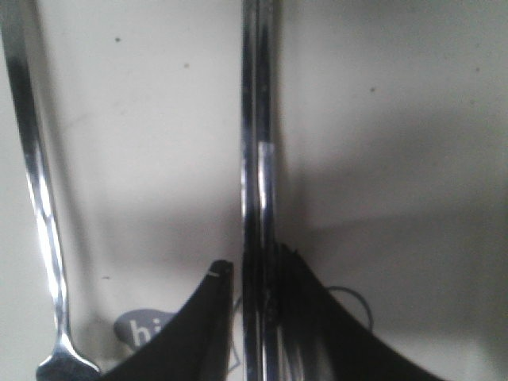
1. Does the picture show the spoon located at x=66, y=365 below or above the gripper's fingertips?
below
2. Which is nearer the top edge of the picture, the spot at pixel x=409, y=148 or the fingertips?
the spot at pixel x=409, y=148
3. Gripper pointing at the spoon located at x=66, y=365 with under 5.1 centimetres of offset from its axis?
no
